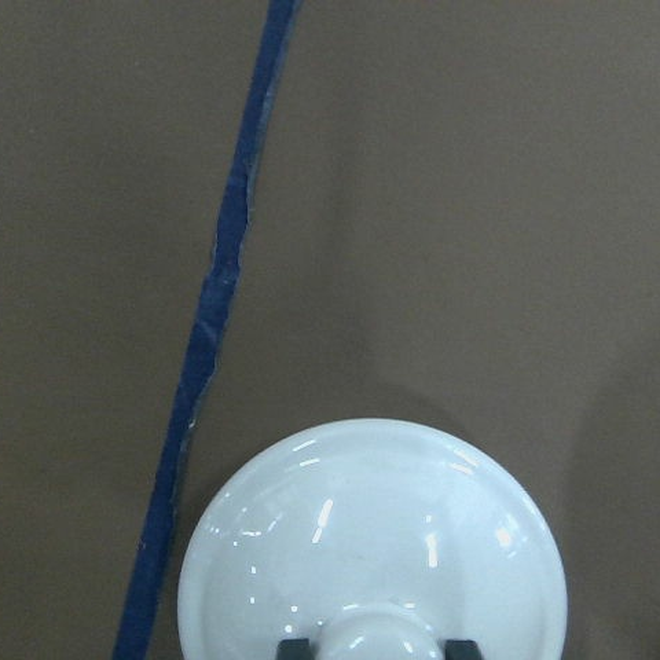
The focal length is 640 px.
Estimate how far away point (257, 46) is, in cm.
18.0
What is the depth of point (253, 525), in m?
0.17
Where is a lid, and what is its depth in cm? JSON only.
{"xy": [374, 538], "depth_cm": 16.6}
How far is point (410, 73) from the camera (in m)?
0.18
